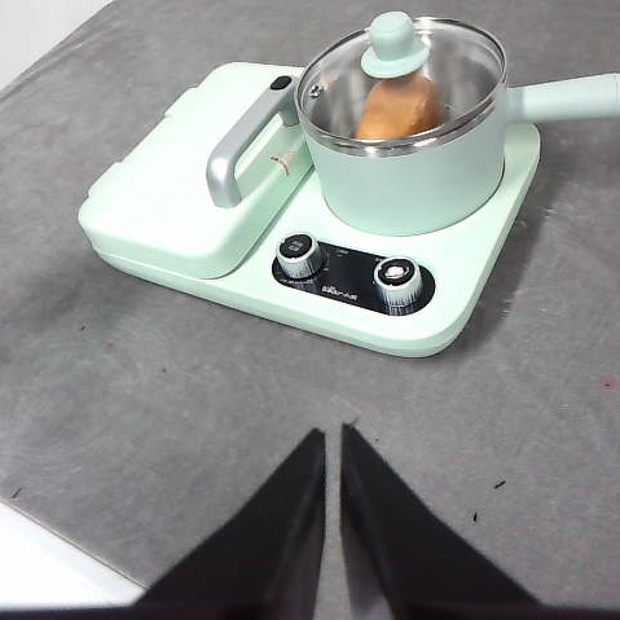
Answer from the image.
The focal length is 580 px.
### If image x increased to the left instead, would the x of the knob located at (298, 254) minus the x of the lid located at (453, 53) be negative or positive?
positive

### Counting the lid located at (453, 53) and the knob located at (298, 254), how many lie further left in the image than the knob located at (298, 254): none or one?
none

